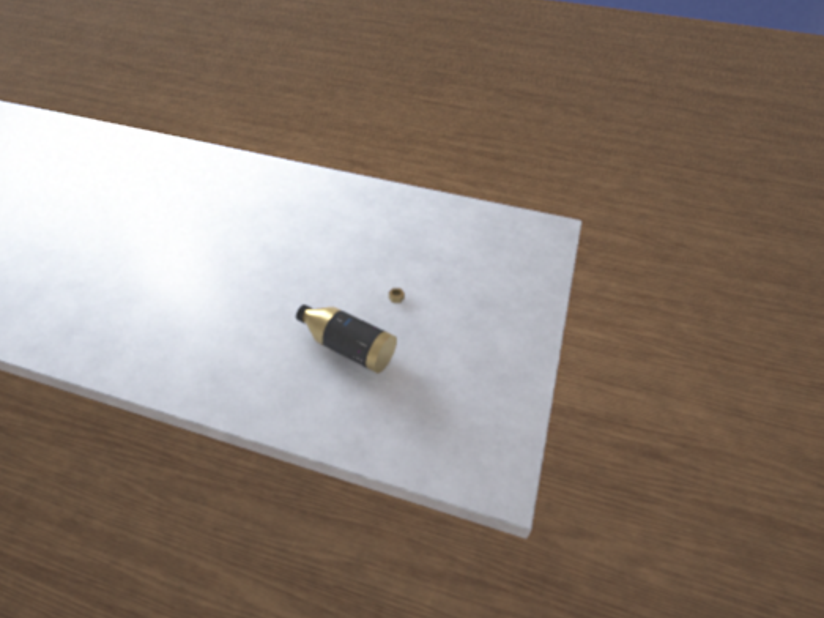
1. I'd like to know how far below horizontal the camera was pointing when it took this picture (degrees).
44
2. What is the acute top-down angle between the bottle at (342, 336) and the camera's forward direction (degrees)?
63
